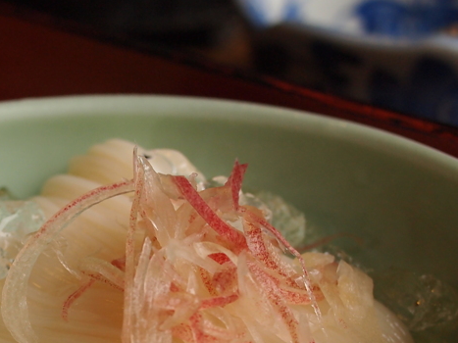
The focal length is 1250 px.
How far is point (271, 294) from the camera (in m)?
0.159
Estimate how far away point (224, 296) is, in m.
0.158
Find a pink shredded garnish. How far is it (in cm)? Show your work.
Location: (184, 278)
Opposite edges: (28, 242), (318, 312)
Size in pixels = sqrt((318 - 28)^2 + (312 - 242)^2) = 298 px
Real size: about 3.8 cm
Depth = focal length * real size / size in pixels = 1250 * 3.8 / 298 = 15.9 cm
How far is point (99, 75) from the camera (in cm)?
23.7
